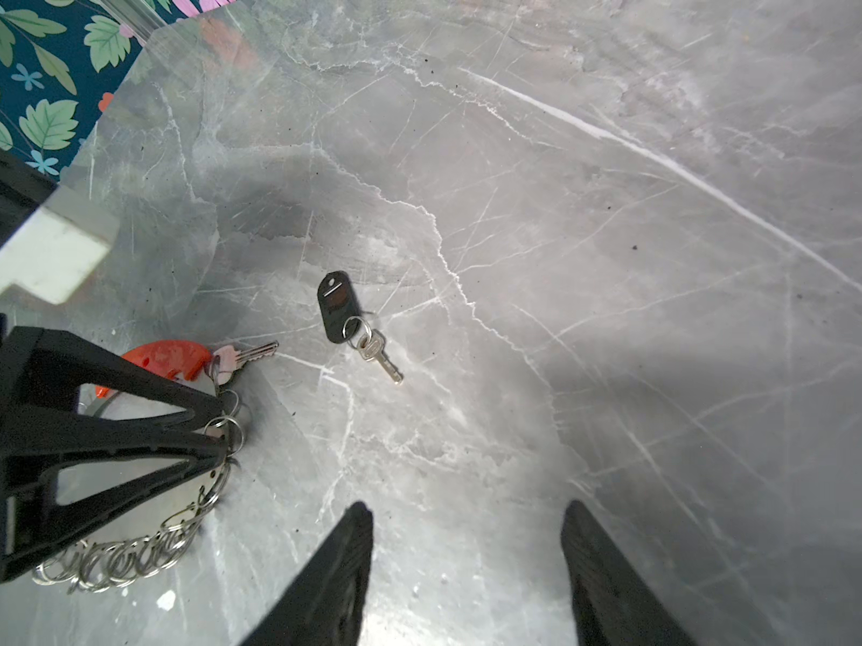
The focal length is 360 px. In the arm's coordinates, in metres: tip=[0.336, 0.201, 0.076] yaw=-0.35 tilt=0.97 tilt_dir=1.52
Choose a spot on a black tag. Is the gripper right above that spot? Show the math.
Black tag: at (336, 297)
Going straight down, the gripper lands at: (518, 508)
Offset right in the picture ≈ -0.103 m
Offset up in the picture ≈ 0.106 m
Picture right, in the arm's axes = (cos(yaw), sin(yaw)) = (cos(-0.35), sin(-0.35)) = (0.939, -0.343)
Picture up, in the arm's axes = (-sin(yaw), cos(yaw)) = (0.343, 0.939)
Move = offset right · picture right + offset up · picture up = -0.103 · (0.939, -0.343) + 0.106 · (0.343, 0.939) = (-0.060, 0.135) m
New position = tip + move = (0.336, 0.201) + (-0.060, 0.135) = (0.276, 0.336) m
Length of the move = √((-0.060)² + 0.135²) = 0.148 m
Lined up (within 0.02 m)? 0.148 ≥ 0.02, so no
